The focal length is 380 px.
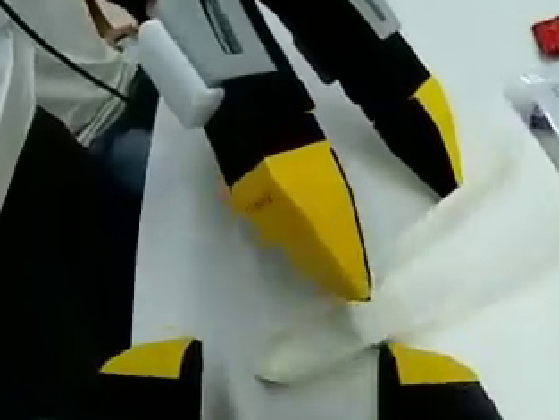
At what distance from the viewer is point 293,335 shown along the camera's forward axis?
0.482 feet

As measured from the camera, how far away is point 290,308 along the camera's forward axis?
0.154 meters

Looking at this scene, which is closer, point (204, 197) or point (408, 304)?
point (408, 304)

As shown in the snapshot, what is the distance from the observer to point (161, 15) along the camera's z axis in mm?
87

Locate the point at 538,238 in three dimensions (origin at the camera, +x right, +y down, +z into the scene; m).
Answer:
(0.101, 0.014, 0.123)

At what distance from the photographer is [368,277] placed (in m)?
0.105

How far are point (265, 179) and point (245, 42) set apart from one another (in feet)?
0.127

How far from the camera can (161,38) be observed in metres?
0.088

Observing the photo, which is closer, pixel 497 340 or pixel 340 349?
pixel 497 340

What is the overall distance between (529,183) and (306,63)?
0.165 metres

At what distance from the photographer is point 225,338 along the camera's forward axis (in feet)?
0.518

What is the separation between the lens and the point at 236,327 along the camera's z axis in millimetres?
158

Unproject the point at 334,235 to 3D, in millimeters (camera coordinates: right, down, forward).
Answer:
(14, 7, 96)

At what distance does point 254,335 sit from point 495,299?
97mm

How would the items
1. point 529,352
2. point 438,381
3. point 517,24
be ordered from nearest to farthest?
1. point 438,381
2. point 529,352
3. point 517,24

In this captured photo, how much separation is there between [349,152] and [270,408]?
0.408 feet

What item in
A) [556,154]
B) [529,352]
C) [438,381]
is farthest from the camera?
[556,154]

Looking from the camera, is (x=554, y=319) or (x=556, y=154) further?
(x=556, y=154)

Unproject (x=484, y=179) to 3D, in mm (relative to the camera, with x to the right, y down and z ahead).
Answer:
(89, -12, 146)

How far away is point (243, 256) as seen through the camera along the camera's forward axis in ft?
0.583

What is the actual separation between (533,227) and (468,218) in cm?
2.8

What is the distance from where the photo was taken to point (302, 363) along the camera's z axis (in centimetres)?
13.9

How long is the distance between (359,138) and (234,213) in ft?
0.247
